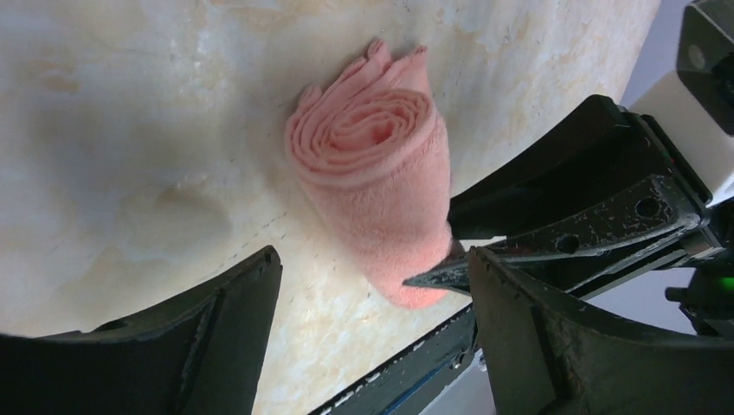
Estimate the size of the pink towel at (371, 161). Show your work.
Real span ≈ 12.6 cm
Edges: (348, 66), (407, 307)
Span in pixels = √((407 − 348)² + (307 − 66)²) = 248 px
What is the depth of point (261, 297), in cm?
12.5
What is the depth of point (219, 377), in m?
0.091
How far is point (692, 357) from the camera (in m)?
0.045
